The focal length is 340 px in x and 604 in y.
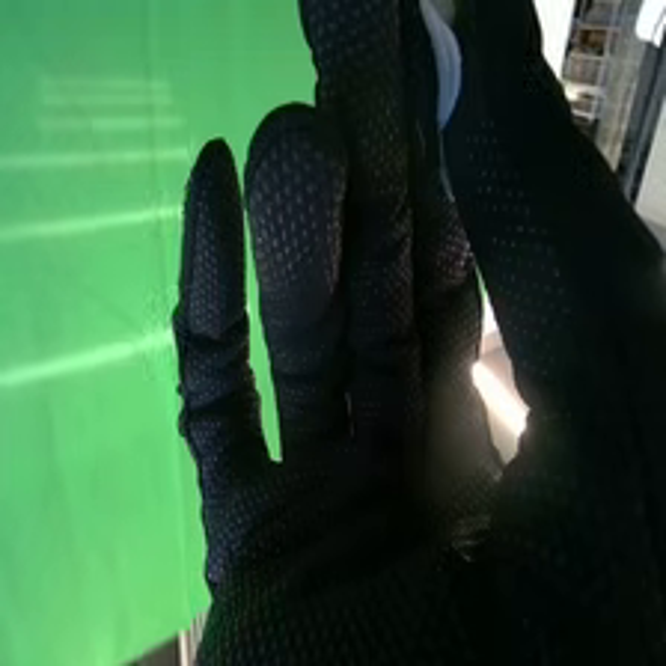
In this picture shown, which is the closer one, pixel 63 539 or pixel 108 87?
pixel 108 87

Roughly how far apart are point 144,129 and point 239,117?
183mm

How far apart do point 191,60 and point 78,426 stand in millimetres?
505

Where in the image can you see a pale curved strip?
(444,66)

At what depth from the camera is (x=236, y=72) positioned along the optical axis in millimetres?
692

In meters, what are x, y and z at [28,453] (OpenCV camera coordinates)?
(-0.647, 0.146, 0.700)

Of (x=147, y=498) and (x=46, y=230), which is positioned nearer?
(x=46, y=230)

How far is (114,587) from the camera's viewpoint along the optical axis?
2.812 feet

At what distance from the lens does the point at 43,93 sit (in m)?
0.567

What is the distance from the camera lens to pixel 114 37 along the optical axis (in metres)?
0.591

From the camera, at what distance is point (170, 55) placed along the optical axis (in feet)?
2.087

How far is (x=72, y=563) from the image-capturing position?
2.629 feet

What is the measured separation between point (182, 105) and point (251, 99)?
0.137m

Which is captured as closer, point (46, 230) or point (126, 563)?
point (46, 230)

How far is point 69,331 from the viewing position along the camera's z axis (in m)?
0.671

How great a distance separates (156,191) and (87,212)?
4.75 inches

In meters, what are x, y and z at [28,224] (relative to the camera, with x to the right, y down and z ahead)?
(-0.557, -0.108, 0.602)

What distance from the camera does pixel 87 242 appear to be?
2.117 ft
